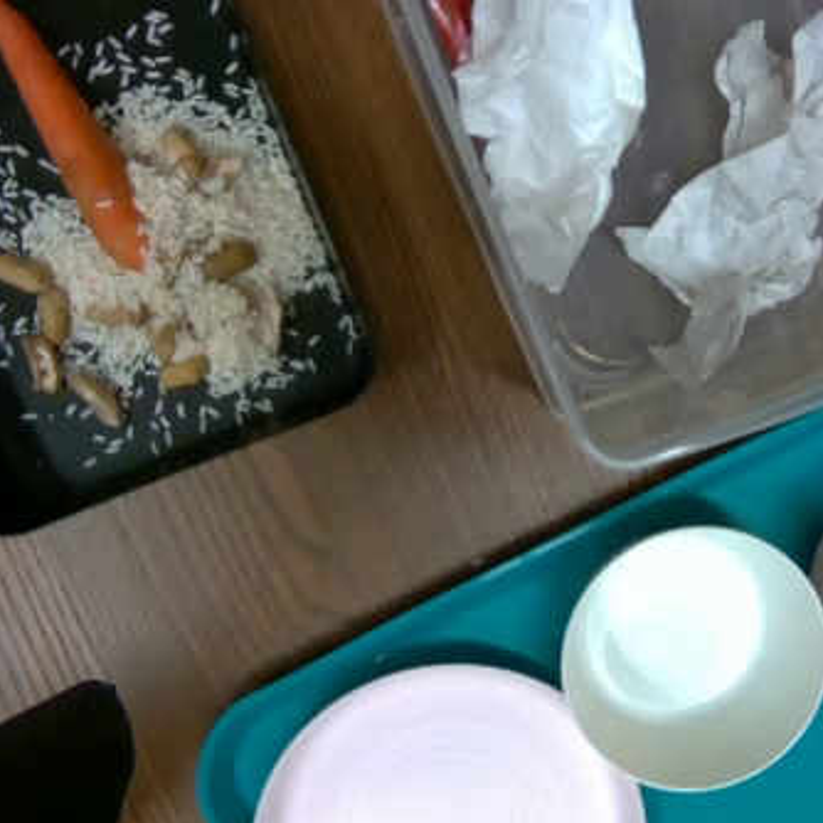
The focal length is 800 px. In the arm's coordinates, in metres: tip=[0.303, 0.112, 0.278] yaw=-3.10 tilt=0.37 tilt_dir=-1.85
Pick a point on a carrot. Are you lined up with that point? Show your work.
Carrot: pixel (85, 156)
Spot straight below the gripper: (437, 452)
Error right in the image: about -0.143 m
Error up in the image: about 0.125 m
Image right, in the arm's axes = (cos(yaw), sin(yaw)) = (cos(-3.10), sin(-3.10)) = (-0.999, -0.042)
Image up, in the arm's axes = (-sin(yaw), cos(yaw)) = (0.042, -0.999)
Move = error right * image right + error up * image up = -0.143 * (-0.999, -0.042) + 0.125 * (0.042, -0.999) = (0.148, -0.119) m
New position = tip + move = (0.303, 0.112) + (0.148, -0.119) = (0.451, -0.007) m
Length of the move = sqrt(0.148^2 + (-0.119)^2) = 0.190 m
Lined up (within 0.02 m)? 0.190 >= 0.02, so no
